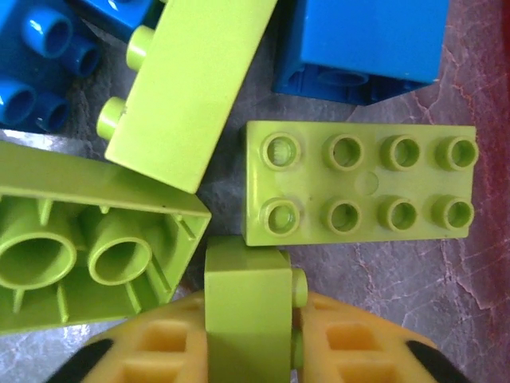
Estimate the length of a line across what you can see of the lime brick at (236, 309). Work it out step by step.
Physical size ~ 1.9 cm
Edges: (205, 309), (292, 309)
Apparent size = 292 - 205 = 87 px
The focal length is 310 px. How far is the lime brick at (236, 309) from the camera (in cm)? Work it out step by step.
Depth = focal length * physical size / apparent size = 310 * 1.9 / 87 = 6.8 cm
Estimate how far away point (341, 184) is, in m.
0.080
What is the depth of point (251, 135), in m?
0.075
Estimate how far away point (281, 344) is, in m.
0.070
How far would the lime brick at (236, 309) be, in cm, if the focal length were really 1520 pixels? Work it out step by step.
Depth = focal length * physical size / apparent size = 1520 * 1.9 / 87 = 33.2 cm
